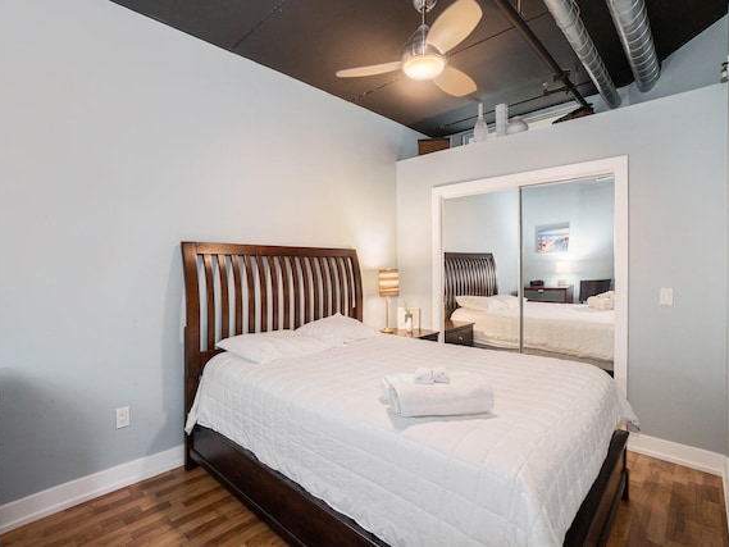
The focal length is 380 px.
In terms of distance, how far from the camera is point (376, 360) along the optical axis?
2457mm

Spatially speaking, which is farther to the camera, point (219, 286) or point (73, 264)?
point (219, 286)

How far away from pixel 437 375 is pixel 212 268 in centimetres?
181

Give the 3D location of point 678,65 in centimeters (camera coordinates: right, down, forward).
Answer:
(250, -166, 305)

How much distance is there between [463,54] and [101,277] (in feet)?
10.0

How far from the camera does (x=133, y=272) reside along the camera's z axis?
2464 mm

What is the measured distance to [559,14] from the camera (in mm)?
2155

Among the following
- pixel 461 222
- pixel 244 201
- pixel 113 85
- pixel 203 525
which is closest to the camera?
pixel 203 525

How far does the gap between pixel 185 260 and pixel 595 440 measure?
8.32ft

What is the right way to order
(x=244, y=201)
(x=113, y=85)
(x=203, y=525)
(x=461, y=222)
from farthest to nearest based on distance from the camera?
1. (x=461, y=222)
2. (x=244, y=201)
3. (x=113, y=85)
4. (x=203, y=525)

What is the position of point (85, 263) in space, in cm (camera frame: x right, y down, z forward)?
(-167, -6, 228)

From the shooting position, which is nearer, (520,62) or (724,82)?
(724,82)

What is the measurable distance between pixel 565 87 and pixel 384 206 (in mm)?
1988

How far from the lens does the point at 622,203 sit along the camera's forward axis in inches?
113

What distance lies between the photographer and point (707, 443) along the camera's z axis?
256cm

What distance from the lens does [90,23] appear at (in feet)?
7.54

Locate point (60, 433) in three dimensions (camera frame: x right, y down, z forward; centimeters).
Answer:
(-175, 92, 220)

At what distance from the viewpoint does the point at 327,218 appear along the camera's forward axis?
367 cm

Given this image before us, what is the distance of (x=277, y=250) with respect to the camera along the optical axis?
10.3 ft

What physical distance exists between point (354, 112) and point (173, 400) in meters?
3.08

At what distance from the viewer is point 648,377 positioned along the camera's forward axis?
279 centimetres

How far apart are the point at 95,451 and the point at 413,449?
2.11 m

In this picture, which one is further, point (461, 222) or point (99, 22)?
point (461, 222)
